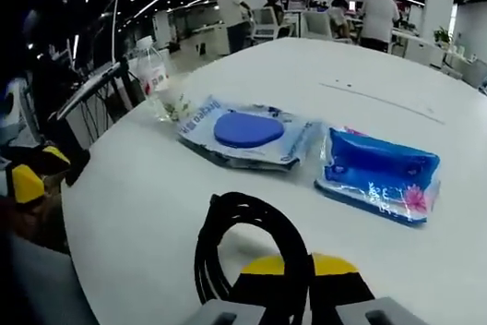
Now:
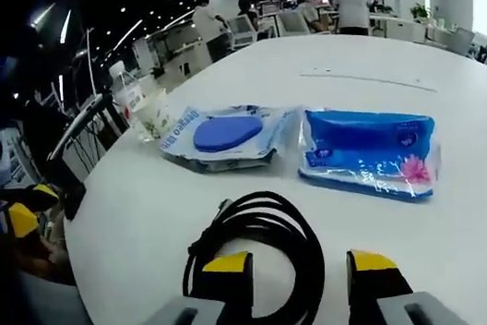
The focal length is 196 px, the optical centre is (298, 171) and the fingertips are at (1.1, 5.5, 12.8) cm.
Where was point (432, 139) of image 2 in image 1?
[434, 174]
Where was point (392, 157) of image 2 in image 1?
[398, 184]
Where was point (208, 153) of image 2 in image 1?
[230, 148]
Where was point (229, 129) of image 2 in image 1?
[251, 128]
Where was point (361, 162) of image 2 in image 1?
[370, 184]
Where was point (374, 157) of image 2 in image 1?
[382, 181]
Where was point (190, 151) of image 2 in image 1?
[211, 142]
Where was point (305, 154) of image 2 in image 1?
[324, 168]
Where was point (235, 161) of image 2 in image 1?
[258, 162]
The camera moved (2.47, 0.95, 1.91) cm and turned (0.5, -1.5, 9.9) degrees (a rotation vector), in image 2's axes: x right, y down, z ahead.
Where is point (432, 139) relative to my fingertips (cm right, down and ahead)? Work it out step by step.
Match in image 1: (434, 174)
Lens distortion: too large to triangulate
Depth by eye: about 15.8 cm
Right of the camera: about 13.2 cm
Down from the camera: about -3.1 cm
From the fingertips = (right, down, depth) - fingertips = (13.2, -3.1, 15.8) - (1.1, 5.5, 12.8) = (12.1, -8.6, 3.0) cm
Is that point where the fingertips would close? no
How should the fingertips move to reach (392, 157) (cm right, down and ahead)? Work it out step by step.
Match in image 1: (398, 184)
Lens distortion: too large to triangulate
Depth by eye: about 17.5 cm
Right of the camera: about 9.2 cm
Down from the camera: about -1.4 cm
From the fingertips = (right, down, depth) - fingertips = (9.2, -1.4, 17.5) - (1.1, 5.5, 12.8) = (8.1, -6.9, 4.7) cm
Is that point where the fingertips would close? no
